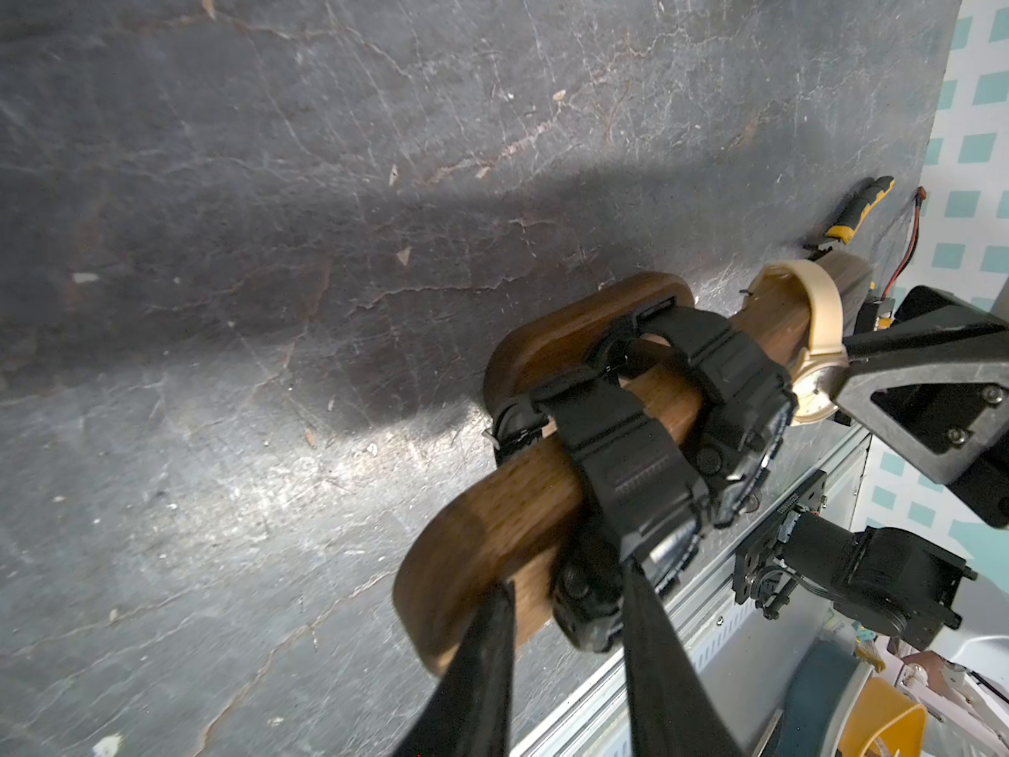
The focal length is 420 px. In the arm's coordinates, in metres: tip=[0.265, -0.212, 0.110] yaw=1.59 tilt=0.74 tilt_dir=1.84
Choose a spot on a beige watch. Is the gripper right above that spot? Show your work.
Beige watch: pixel (825, 315)
Where the gripper would land: (540, 580)
Offset right in the image ≈ 0.145 m
Offset up in the image ≈ 0.043 m
Image right, in the arm's axes = (cos(yaw), sin(yaw)) = (cos(1.59), sin(1.59)) = (-0.019, 1.000)
Image up, in the arm's axes = (-sin(yaw), cos(yaw)) = (-1.000, -0.019)
Move = offset right * image right + offset up * image up = 0.145 * (-0.019, 1.000) + 0.043 * (-1.000, -0.019) = (-0.046, 0.144) m
New position = tip + move = (0.265, -0.212) + (-0.046, 0.144) = (0.219, -0.068) m
Distance to move = sqrt((-0.046)^2 + 0.144^2) = 0.151 m
Lined up (within 0.02 m)? 0.151 >= 0.02, so no
